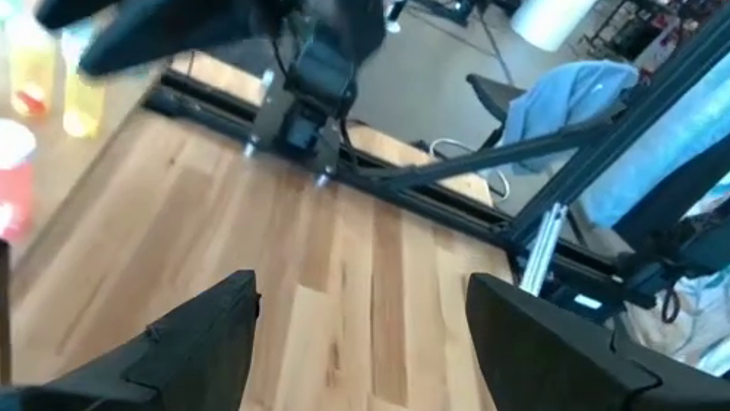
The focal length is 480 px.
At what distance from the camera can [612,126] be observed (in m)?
0.605

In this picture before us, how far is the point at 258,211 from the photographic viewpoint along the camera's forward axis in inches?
22.04

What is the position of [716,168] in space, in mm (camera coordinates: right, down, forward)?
(1916, -199, 2738)

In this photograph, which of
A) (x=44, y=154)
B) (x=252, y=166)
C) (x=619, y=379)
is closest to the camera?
(x=619, y=379)

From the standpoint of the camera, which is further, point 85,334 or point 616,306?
point 616,306

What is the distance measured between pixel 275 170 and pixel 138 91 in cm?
26.7

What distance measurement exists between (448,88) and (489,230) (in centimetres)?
273.4

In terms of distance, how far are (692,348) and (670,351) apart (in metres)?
0.106

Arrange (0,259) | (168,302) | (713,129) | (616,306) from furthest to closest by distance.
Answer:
1. (713,129)
2. (616,306)
3. (168,302)
4. (0,259)

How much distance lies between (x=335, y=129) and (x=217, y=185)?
0.193 m

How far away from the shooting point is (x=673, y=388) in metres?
0.062

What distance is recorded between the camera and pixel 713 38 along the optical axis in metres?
0.537

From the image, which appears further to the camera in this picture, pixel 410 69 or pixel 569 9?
pixel 569 9

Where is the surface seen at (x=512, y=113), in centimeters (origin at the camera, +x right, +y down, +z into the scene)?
(59.2, -37.3, 197.4)

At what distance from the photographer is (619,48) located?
18.506 ft

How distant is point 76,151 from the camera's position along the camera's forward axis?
0.987 feet

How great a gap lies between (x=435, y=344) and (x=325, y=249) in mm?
166

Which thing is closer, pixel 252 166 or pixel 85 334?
pixel 85 334

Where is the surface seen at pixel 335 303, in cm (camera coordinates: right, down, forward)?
(-3.3, 10.6, 51.3)

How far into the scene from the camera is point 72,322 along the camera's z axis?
0.366 metres

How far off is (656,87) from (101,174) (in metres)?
0.632

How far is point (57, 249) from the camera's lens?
1.325ft

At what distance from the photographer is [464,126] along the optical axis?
9.657 feet
